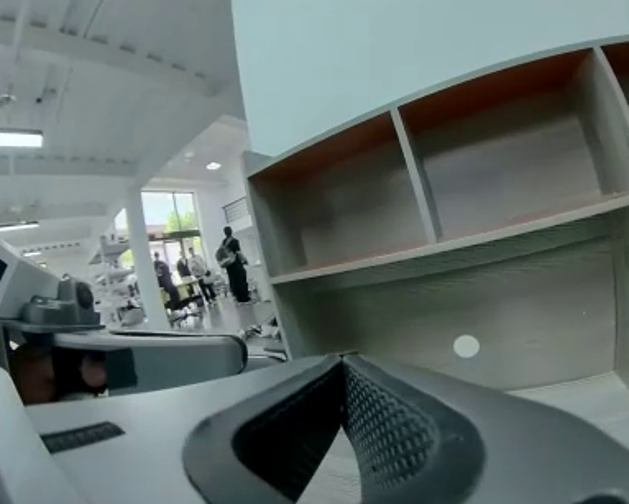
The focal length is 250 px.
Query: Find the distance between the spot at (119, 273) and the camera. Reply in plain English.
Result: The spot at (119, 273) appears at a camera distance of 320.7 cm.
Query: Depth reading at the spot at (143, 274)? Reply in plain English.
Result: The z-distance from the camera to the spot at (143, 274) is 321.2 cm.
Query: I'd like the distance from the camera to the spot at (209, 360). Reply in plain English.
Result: Seen from the camera, the spot at (209, 360) lies at a depth of 13.6 cm.
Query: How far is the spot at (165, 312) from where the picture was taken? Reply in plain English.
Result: The camera sees the spot at (165, 312) at a depth of 336.0 cm.
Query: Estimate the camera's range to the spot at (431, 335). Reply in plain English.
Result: Measured from the camera, the spot at (431, 335) is 45.4 cm away.
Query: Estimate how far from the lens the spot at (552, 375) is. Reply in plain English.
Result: The z-distance from the camera to the spot at (552, 375) is 32.7 cm.
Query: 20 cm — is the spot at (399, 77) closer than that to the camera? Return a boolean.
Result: False
